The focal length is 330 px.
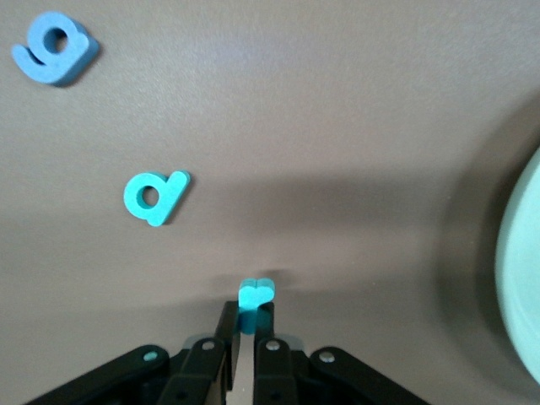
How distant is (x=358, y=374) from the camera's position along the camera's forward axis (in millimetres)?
101

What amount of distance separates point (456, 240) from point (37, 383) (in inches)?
9.89

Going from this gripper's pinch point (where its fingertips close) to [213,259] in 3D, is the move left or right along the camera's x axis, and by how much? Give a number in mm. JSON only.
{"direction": "left", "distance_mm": 21}

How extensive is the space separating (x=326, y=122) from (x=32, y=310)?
19.0cm

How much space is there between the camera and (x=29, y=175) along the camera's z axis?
16.6cm

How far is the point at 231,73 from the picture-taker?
0.16 meters

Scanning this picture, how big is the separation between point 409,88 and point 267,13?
0.08m

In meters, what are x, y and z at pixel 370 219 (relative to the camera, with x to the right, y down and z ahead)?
(0.052, 0.008, 0.173)

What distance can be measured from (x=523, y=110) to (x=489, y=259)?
0.08 m

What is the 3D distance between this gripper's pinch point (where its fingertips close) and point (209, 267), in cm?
3.6

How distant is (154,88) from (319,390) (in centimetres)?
14.8

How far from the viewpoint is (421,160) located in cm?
16.7

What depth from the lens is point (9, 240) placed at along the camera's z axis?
17.2 cm

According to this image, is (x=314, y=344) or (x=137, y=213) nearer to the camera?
(x=137, y=213)

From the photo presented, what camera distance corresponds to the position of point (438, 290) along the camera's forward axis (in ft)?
0.59

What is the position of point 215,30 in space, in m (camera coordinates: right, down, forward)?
(-0.027, -0.082, 0.154)

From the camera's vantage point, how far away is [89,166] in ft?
0.54

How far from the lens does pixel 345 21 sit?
0.15m

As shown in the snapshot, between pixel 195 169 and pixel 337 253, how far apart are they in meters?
0.09

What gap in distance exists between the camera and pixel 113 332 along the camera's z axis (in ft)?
0.60

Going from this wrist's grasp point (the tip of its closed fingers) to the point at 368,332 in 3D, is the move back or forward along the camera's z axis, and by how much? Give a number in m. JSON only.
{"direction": "forward", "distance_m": 0.021}

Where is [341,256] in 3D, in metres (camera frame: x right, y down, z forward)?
(0.037, 0.029, 0.177)

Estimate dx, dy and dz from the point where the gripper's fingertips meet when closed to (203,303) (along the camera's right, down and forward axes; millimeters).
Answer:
(-27, -4, 17)

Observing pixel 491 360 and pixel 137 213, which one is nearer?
pixel 137 213

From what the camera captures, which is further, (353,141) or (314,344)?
(314,344)
